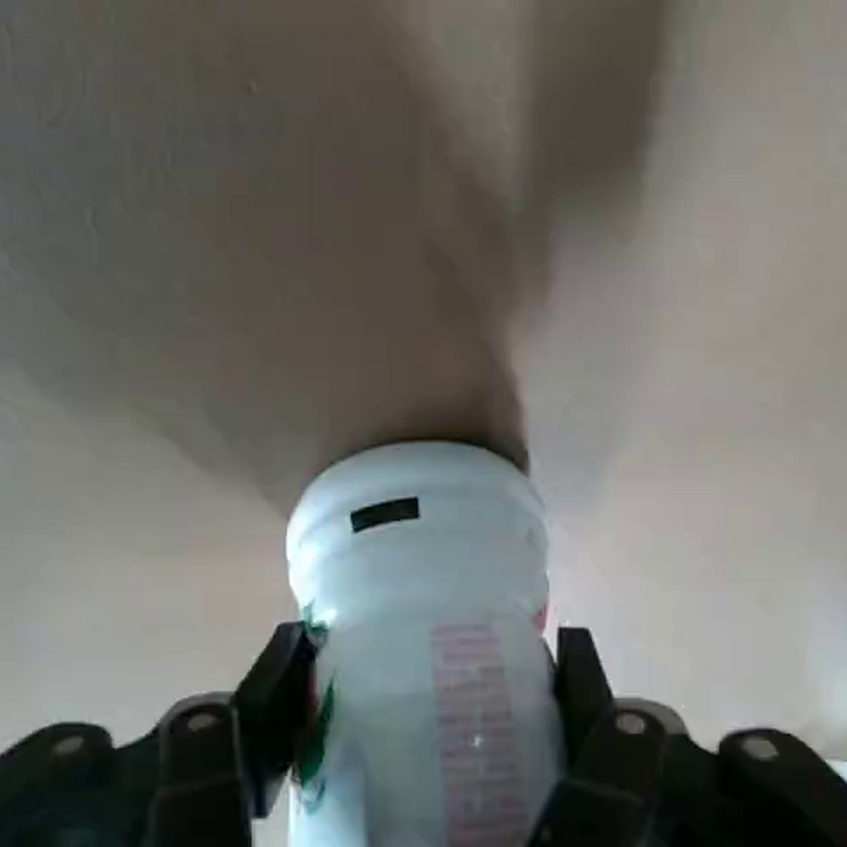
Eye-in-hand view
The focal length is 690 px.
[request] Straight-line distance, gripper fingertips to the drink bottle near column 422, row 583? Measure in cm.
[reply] 2.9cm
